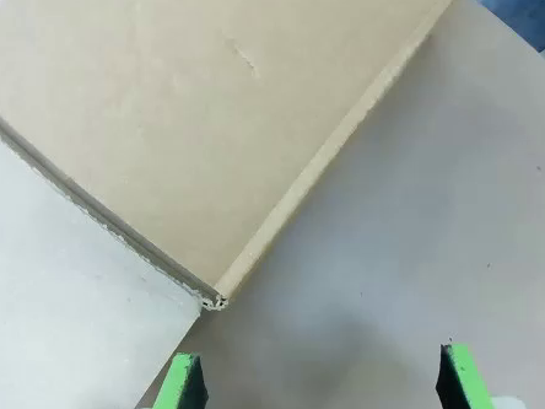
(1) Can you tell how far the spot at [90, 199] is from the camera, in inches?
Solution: About 5.8 inches.
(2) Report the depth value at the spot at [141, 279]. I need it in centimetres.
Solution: About 15.5 centimetres.
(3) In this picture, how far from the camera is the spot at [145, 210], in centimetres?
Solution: About 14.8 centimetres.
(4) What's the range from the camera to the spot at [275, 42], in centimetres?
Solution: About 16.3 centimetres.
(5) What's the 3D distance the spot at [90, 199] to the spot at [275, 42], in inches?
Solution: About 3.5 inches.
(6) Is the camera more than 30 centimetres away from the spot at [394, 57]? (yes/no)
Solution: No.
